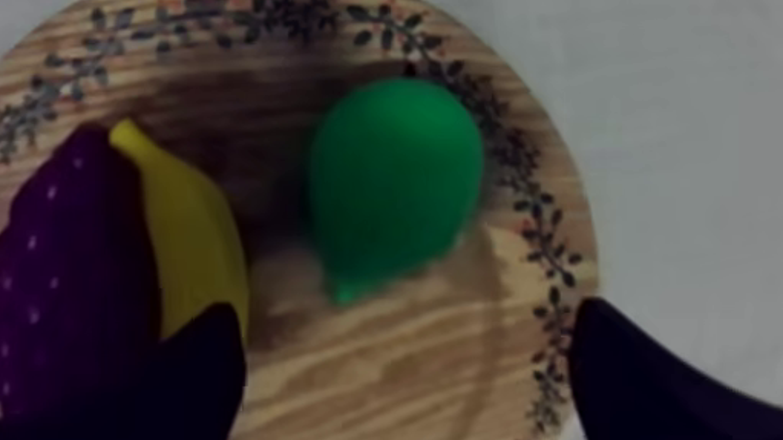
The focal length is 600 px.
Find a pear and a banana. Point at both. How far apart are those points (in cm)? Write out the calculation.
Pear: pixel (393, 187), depth ~ 17.9 cm
Banana: pixel (183, 233), depth ~ 19.0 cm
Gap across the image ~ 7.5 cm
Depth gap = 19.0 - 17.9 = 1.1 cm
Distance = sqrt(gap across the image**2 + depth gap**2) = sqrt(7.5**2 + 1.1**2) = 7.6 cm
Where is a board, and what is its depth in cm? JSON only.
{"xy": [252, 9], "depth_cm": 20.1}
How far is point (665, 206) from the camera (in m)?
0.28
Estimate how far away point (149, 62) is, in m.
0.19
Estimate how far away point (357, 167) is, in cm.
17.9
